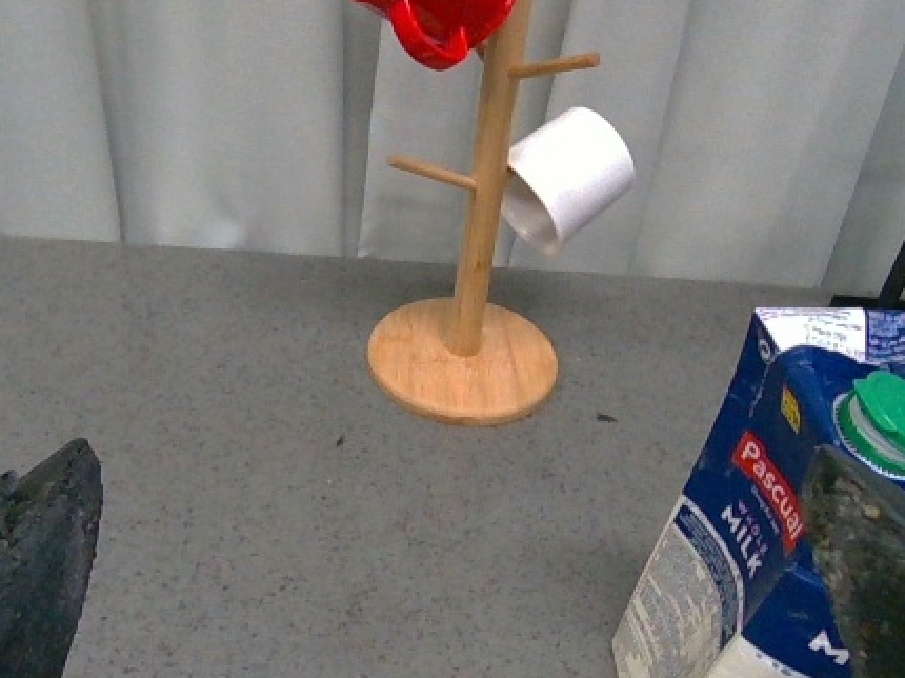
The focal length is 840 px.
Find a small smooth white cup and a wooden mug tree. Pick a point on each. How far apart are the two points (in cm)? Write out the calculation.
Small smooth white cup: pixel (571, 167), depth ≈ 49.5 cm
Wooden mug tree: pixel (459, 359), depth ≈ 56.8 cm
Gap across the image ≈ 13.0 cm
Depth gap = 56.8 - 49.5 = 7.3 cm
Total distance = sqrt(gap across the image^2 + depth gap^2) = sqrt(13.0^2 + 7.3^2) = 14.9 cm
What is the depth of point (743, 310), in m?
0.66
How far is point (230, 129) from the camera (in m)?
0.64
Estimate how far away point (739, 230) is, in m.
0.68
